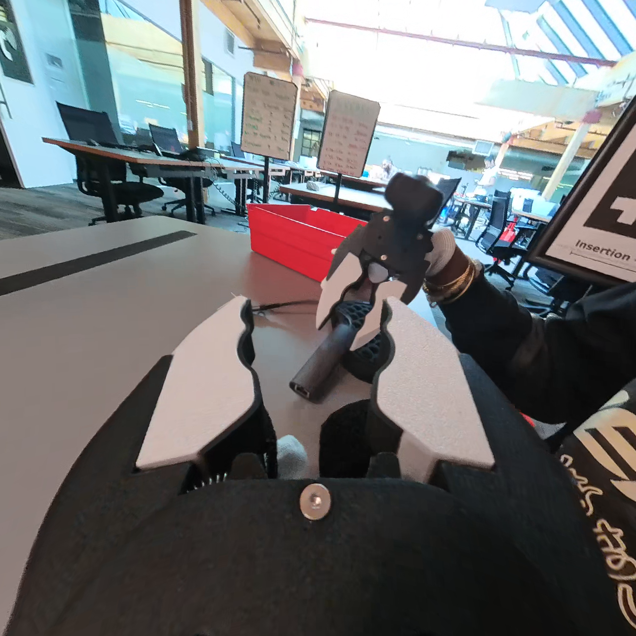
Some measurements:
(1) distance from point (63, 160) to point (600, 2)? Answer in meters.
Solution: 7.775 meters
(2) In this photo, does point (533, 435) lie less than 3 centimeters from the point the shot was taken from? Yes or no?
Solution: No
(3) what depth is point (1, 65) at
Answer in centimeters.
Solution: 310.8 centimeters
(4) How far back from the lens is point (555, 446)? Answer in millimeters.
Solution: 274 millimeters
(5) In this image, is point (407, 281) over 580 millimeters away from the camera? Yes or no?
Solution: No
